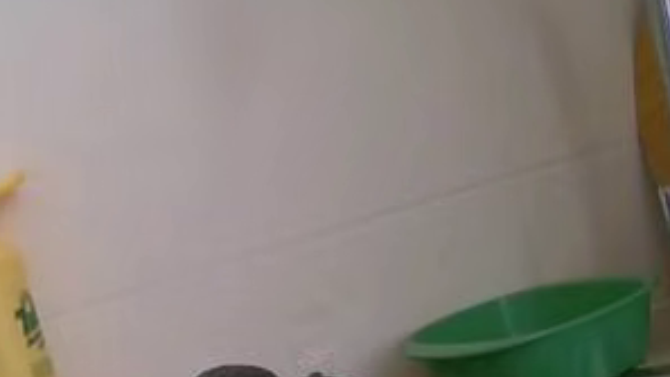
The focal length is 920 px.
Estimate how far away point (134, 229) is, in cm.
54.2
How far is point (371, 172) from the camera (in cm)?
58.0
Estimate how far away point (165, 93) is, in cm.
54.5
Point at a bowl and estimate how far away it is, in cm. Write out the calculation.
Pixel: (538, 346)
Opposite edges: (430, 374), (648, 319)
Size in pixels = sqrt((648 - 430)^2 + (374 - 319)^2) = 225 px
Real size: about 12.1 cm
Distance from the camera = focal length * real size / size in pixels = 920 * 12.1 / 225 = 49.5 cm
